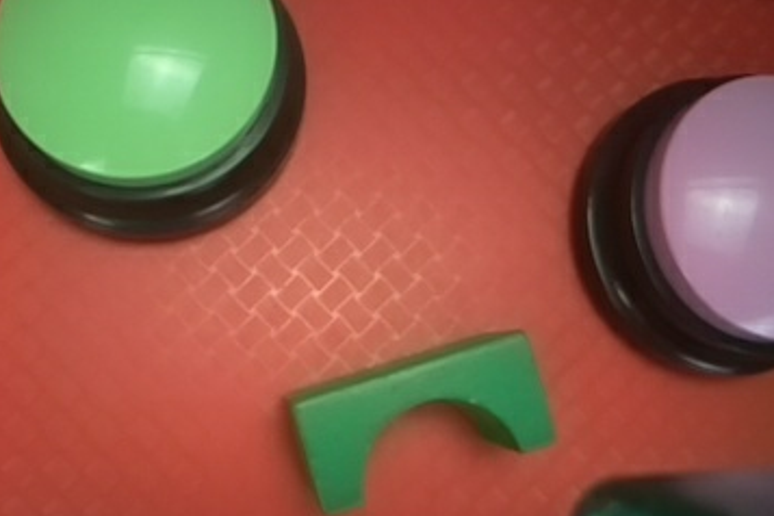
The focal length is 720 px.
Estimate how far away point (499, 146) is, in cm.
20.8
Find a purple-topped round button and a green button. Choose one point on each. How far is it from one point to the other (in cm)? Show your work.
Purple-topped round button: pixel (770, 200), depth ≈ 17.5 cm
Green button: pixel (135, 22), depth ≈ 16.9 cm
Offset in the image plane ≈ 16.4 cm
Depth offset = 17.5 − 16.9 = 0.6 cm
Total distance = √(offset in the image plane² + depth offset²) = √(16.4² + 0.6²) = 16.4 cm
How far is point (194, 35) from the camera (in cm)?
17.0
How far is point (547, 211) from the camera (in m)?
0.208
